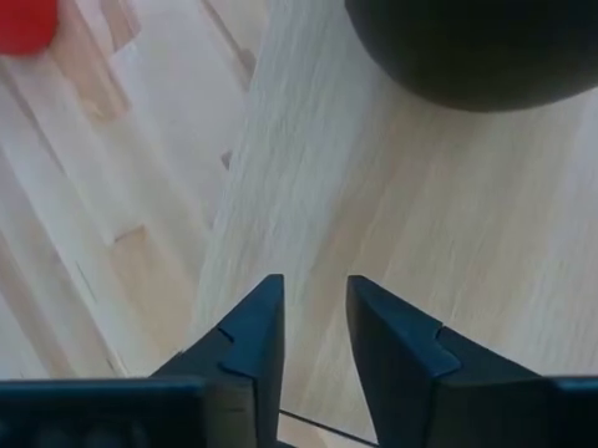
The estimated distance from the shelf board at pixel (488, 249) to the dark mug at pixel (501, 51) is ten centimetres.
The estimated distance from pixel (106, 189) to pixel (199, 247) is ten centimetres.
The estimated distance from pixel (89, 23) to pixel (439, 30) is thirty-five centimetres.
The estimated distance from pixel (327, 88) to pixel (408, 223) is seven centimetres.
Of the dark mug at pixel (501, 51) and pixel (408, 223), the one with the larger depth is pixel (408, 223).
